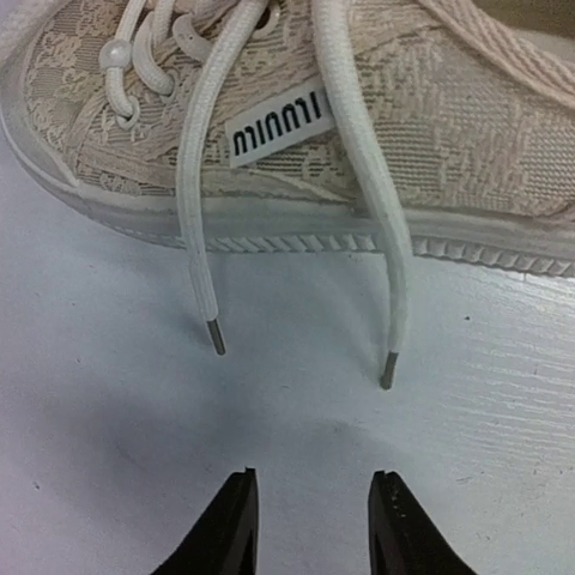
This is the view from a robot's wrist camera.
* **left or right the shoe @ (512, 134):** Right.
